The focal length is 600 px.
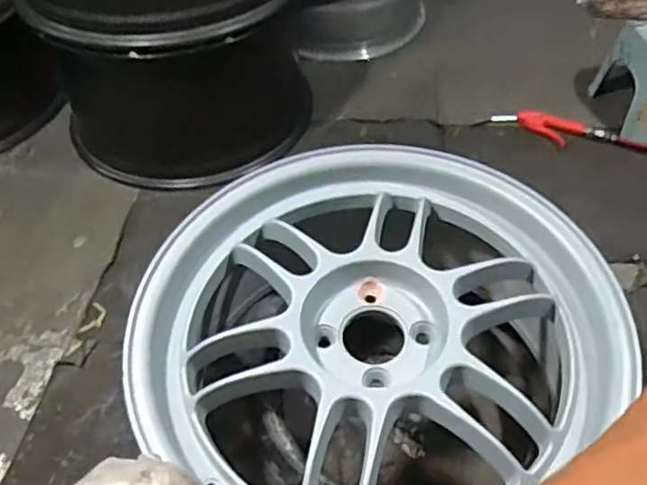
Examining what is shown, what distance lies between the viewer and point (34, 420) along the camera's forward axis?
0.897 meters

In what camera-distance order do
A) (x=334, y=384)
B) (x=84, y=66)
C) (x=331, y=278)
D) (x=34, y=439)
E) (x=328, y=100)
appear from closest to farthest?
(x=334, y=384)
(x=331, y=278)
(x=34, y=439)
(x=84, y=66)
(x=328, y=100)

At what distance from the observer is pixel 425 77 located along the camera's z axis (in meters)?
1.411

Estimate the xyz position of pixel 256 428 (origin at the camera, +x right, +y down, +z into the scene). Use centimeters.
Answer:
(-8.1, 22.6, 72.4)

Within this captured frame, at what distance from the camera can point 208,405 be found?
1.808 feet

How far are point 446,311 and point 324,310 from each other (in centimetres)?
12.3

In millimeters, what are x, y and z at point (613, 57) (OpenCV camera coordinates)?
(626, -400, 1291)

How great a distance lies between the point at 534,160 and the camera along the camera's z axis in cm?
124.9

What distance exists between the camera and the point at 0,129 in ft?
4.712

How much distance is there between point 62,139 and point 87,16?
34.3 centimetres

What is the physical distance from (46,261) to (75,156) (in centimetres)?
28.5

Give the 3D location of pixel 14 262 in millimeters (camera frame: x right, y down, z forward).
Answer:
(-542, 36, 1049)

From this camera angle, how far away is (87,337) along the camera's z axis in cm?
98.2

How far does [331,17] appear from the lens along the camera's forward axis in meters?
1.472

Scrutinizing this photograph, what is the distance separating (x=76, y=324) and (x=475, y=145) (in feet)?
2.814

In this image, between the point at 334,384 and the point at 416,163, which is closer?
the point at 334,384

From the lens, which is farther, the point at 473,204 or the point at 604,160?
the point at 604,160

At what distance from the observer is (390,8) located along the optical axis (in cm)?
153.2

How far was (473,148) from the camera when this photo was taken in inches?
49.98

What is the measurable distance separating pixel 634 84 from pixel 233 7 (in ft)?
2.653

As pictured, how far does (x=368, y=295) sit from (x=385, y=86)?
0.848 m

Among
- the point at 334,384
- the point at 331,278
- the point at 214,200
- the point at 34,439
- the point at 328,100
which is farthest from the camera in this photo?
the point at 328,100

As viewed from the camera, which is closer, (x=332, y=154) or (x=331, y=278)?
(x=331, y=278)
